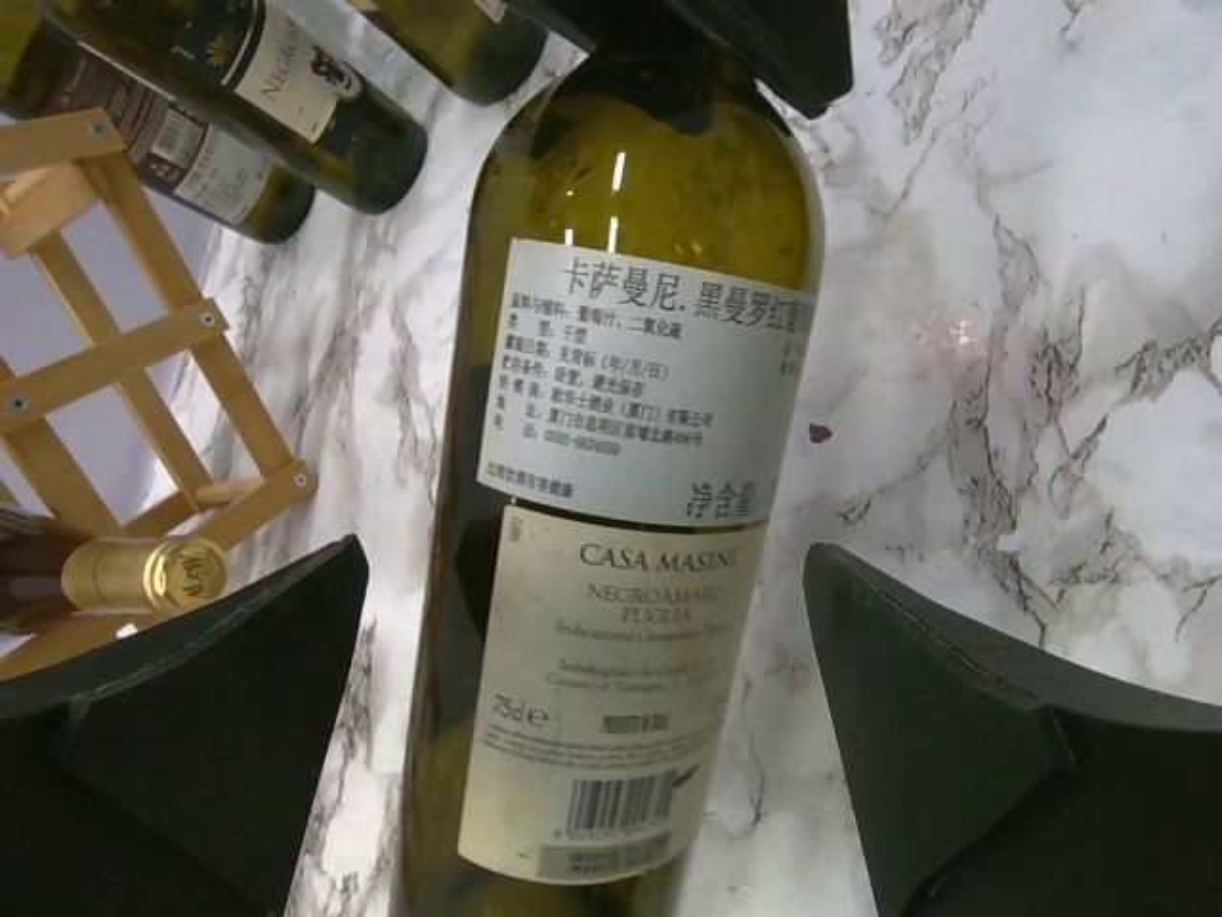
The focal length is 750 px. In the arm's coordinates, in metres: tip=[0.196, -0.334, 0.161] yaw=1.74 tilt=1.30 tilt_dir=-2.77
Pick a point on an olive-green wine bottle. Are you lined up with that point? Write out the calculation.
Olive-green wine bottle: at (642, 272)
Spot straight below the gripper: (583, 562)
Gap right in the image ≈ 0.033 m
Gap up in the image ≈ 0.039 m
Image right, in the arm's axes = (cos(yaw), sin(yaw)) = (cos(1.74), sin(1.74)) = (-0.168, 0.986)
Image up, in the arm's axes = (-sin(yaw), cos(yaw)) = (-0.986, -0.168)
Move = gap right * image right + gap up * image up = 0.033 * (-0.168, 0.986) + 0.039 * (-0.986, -0.168) = (-0.044, 0.026) m
New position = tip + move = (0.196, -0.334) + (-0.044, 0.026) = (0.152, -0.308) m
Length of the move = sqrt((-0.044)^2 + 0.026^2) = 0.051 m
Lined up (within 0.02 m)? 0.051 >= 0.02, so no
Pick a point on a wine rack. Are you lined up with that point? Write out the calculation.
Wine rack: at (65, 167)
Spot straight below the gripper: (583, 562)
Gap right in the image ≈ -0.308 m
Gap up in the image ≈ 0.238 m
Image right, in the arm's axes = (cos(yaw), sin(yaw)) = (cos(1.74), sin(1.74)) = (-0.168, 0.986)
Image up, in the arm's axes = (-sin(yaw), cos(yaw)) = (-0.986, -0.168)
Move = gap right * image right + gap up * image up = -0.308 * (-0.168, 0.986) + 0.238 * (-0.986, -0.168) = (-0.183, -0.344) m
New position = tip + move = (0.196, -0.334) + (-0.183, -0.344) = (0.013, -0.678) m
Length of the move = sqrt((-0.183)^2 + (-0.344)^2) = 0.390 m
Lined up (within 0.02 m)? 0.390 >= 0.02, so no
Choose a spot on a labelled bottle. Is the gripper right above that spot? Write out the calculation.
Labelled bottle: at (79, 591)
Spot straight below the gripper: (583, 562)
Gap right in the image ≈ -0.235 m
Gap up in the image ≈ 0.020 m (measured in the arm's xy plane; from this camera angle, the point appears below the landing spot)
Image right, in the arm's axes = (cos(yaw), sin(yaw)) = (cos(1.74), sin(1.74)) = (-0.168, 0.986)
Image up, in the arm's axes = (-sin(yaw), cos(yaw)) = (-0.986, -0.168)
Move = gap right * image right + gap up * image up = -0.235 * (-0.168, 0.986) + 0.020 * (-0.986, -0.168) = (0.020, -0.235) m
New position = tip + move = (0.196, -0.334) + (0.020, -0.235) = (0.216, -0.569) m
Length of the move = sqrt(0.020^2 + (-0.235)^2) = 0.236 m
Lined up (within 0.02 m)? 0.236 >= 0.02, so no
